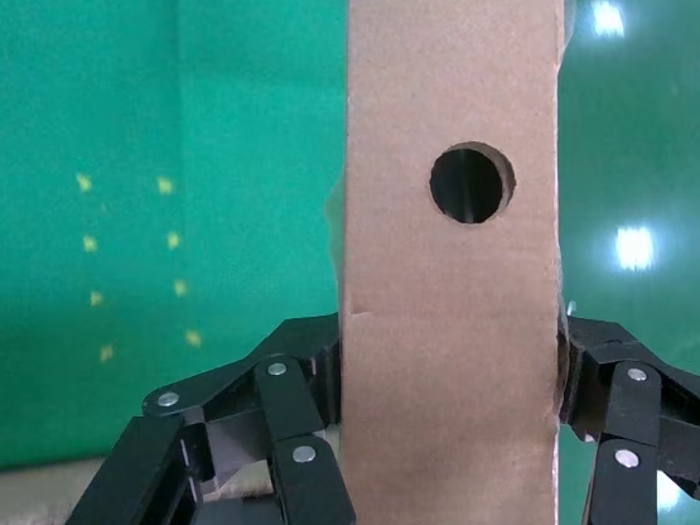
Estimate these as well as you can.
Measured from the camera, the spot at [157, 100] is 59.1 centimeters away.
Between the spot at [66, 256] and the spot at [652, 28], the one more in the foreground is the spot at [66, 256].
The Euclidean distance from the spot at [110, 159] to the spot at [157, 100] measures 7.7 centimeters.
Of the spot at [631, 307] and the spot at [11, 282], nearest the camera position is the spot at [11, 282].
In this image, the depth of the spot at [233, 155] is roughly 60.0 centimeters.
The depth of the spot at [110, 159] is 57.4 centimeters.
